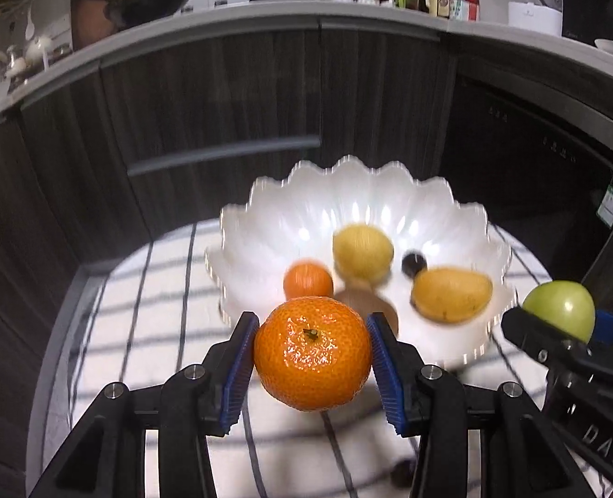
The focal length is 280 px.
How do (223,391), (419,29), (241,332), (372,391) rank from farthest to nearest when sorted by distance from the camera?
1. (419,29)
2. (372,391)
3. (241,332)
4. (223,391)

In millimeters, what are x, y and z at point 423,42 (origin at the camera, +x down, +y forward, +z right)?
(-587, 598, 330)

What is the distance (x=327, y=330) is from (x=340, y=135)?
77.3cm

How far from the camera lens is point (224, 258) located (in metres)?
0.252

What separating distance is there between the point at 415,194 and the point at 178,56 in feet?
2.147

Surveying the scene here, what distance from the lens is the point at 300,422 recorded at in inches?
7.58

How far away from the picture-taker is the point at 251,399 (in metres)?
0.207

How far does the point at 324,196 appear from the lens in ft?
1.160

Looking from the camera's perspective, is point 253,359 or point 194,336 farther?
point 194,336

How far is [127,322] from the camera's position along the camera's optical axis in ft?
0.844

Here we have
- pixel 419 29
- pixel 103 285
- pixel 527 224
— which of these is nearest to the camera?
pixel 103 285

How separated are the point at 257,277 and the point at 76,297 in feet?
3.403

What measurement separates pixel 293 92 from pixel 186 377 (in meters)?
0.753

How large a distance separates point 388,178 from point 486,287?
0.191 meters

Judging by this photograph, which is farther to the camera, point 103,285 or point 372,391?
point 103,285

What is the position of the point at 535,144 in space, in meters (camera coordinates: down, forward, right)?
(-0.226, 0.437, 0.497)

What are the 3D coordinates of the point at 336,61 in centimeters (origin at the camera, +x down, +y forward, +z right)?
(-49.0, 62.5, 7.6)

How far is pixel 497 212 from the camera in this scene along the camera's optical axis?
0.625 metres

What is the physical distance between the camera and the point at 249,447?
175 mm

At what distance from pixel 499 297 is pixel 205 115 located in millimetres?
755

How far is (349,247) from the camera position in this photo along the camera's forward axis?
261 millimetres

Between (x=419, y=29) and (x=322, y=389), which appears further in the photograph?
(x=419, y=29)

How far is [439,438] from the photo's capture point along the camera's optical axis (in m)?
0.048
